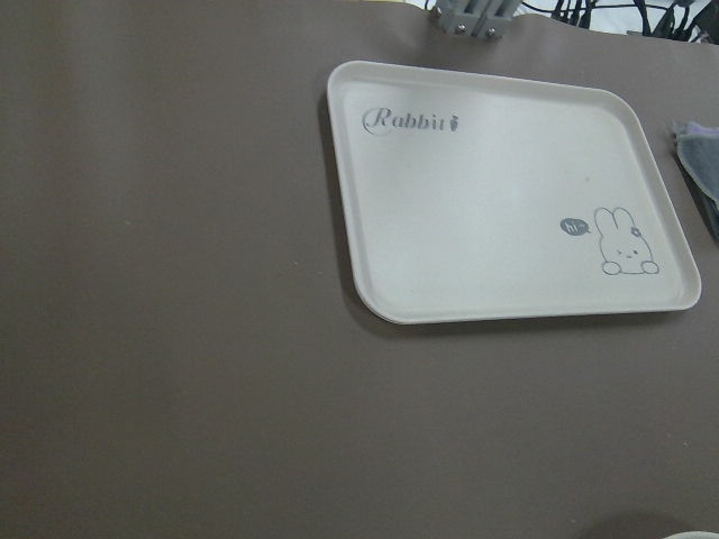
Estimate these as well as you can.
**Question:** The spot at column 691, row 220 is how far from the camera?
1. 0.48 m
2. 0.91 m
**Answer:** 1

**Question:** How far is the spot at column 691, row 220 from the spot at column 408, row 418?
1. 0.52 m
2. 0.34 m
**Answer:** 2

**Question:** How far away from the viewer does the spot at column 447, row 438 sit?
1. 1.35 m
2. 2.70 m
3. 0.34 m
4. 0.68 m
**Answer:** 3

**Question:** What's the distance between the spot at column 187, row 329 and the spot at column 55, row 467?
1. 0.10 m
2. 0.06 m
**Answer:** 1

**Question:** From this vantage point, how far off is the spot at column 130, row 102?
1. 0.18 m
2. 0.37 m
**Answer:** 2

